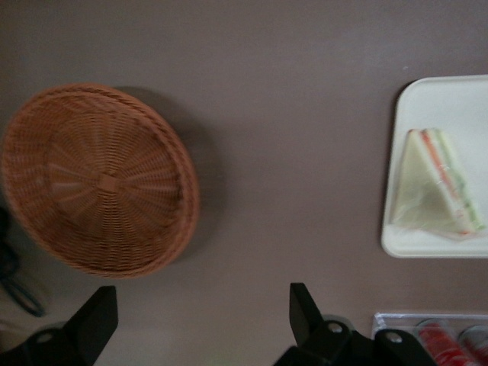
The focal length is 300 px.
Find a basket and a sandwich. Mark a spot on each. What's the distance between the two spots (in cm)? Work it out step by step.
Basket: at (95, 179), depth ≈ 46.5 cm
Sandwich: at (438, 183), depth ≈ 43.3 cm
Offset in the image plane ≈ 52.1 cm
Depth offset = 46.5 - 43.3 = 3.2 cm
Distance = √(offset in the image plane² + depth offset²) = √(52.1² + 3.2²) = 52.2 cm
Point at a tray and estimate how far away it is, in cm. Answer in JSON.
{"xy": [449, 98], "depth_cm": 39.6}
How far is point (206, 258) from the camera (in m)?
0.509
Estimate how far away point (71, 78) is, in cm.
43.0
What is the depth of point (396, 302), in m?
0.507
